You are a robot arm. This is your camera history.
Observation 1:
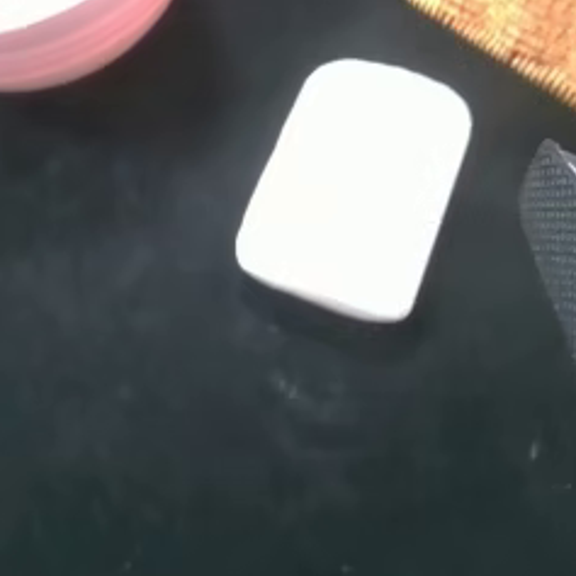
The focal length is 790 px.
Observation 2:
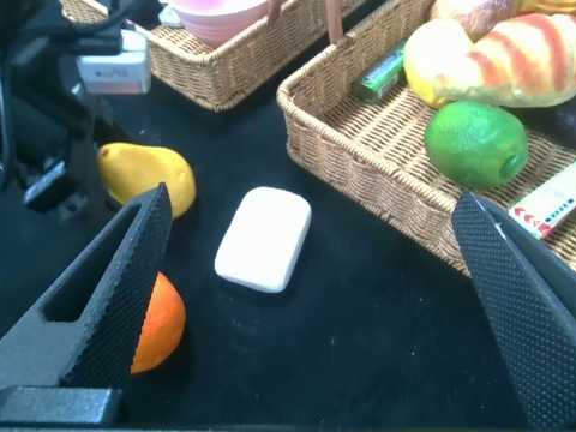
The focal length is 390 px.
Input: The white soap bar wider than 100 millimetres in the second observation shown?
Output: No.
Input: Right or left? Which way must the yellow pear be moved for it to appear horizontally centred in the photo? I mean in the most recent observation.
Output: right
